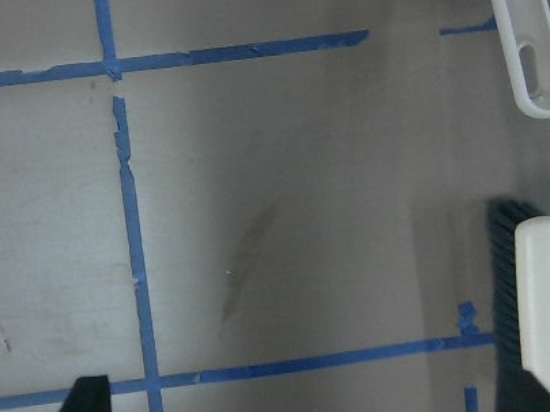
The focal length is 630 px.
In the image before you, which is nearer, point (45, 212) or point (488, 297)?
point (45, 212)

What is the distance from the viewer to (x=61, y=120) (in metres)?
0.44

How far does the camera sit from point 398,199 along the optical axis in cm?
47.3

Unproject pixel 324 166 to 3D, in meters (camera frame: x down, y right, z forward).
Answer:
(-0.029, 0.036, 0.464)

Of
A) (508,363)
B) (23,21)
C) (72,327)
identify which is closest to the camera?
(23,21)

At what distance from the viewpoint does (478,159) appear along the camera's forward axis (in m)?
0.47

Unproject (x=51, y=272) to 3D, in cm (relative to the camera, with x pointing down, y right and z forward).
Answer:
(4.9, -16.4, 46.0)

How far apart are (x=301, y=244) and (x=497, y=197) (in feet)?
0.49

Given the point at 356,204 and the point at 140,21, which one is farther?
the point at 356,204

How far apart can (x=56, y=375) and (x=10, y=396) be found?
3.8 centimetres

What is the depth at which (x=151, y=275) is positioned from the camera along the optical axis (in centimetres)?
46.7

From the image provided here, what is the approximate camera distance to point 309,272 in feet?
1.56

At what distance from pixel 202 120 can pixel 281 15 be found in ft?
0.31

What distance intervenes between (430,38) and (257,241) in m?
0.19

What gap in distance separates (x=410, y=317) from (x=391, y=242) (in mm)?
60

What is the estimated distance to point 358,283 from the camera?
1.578ft

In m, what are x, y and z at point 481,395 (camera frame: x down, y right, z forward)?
(0.145, 0.158, 0.504)

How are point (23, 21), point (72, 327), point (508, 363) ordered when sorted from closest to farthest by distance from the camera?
point (23, 21)
point (72, 327)
point (508, 363)

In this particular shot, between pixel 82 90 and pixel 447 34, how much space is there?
26.6cm

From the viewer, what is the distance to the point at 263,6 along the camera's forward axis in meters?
0.44

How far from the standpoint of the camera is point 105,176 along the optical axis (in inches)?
17.77

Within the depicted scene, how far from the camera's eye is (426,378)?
0.50 meters

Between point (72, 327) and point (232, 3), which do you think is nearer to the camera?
point (232, 3)
